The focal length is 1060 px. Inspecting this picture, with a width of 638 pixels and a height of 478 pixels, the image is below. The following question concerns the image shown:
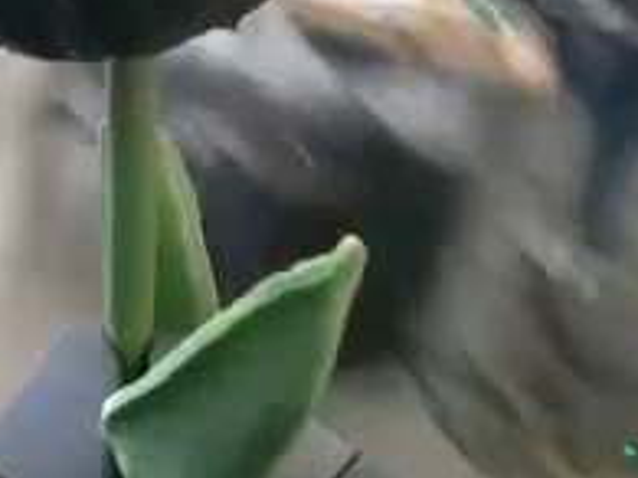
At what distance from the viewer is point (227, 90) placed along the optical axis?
2.788 meters

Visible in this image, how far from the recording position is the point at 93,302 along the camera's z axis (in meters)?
2.746

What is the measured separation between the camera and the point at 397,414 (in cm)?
274.2

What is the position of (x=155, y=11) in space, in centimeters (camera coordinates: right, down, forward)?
(-1.3, -1.8, 8.4)

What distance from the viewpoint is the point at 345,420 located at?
2.634m

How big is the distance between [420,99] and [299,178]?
2.504 feet

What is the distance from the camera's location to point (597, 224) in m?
3.253

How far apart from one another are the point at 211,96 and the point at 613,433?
4.375ft

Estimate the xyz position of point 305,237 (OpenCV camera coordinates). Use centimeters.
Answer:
(-3.8, -0.5, 231.7)

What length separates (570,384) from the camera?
316.3 cm

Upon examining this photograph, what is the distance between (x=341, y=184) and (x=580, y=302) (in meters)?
1.289

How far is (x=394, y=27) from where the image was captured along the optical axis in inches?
105.05

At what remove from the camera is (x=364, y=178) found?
2.416 metres

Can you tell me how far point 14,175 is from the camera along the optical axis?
3318mm

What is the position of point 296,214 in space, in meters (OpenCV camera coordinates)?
(-0.057, -0.052, 2.264)
